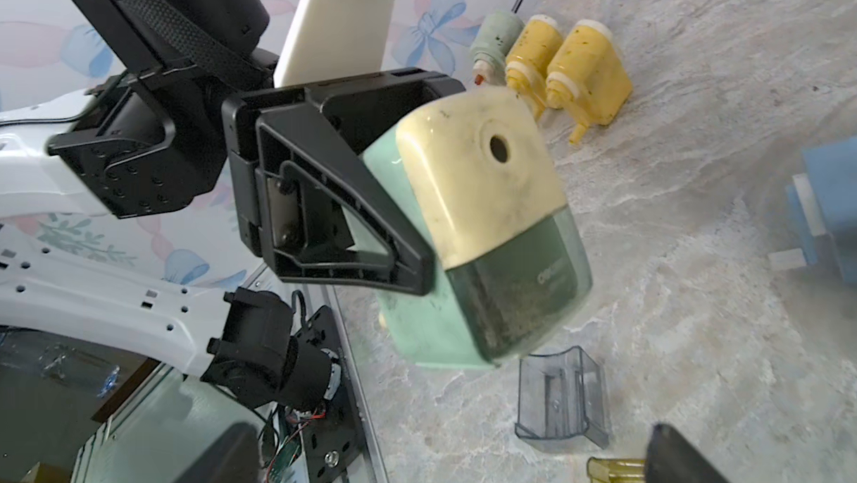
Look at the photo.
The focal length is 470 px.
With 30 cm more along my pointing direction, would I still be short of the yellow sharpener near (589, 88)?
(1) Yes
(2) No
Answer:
1
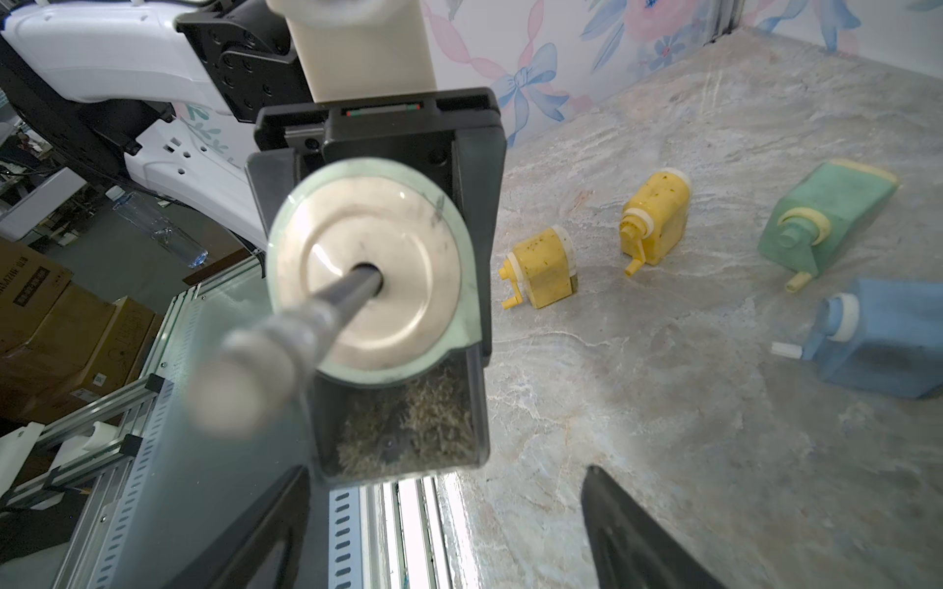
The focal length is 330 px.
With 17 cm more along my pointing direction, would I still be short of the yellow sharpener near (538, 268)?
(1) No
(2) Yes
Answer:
2
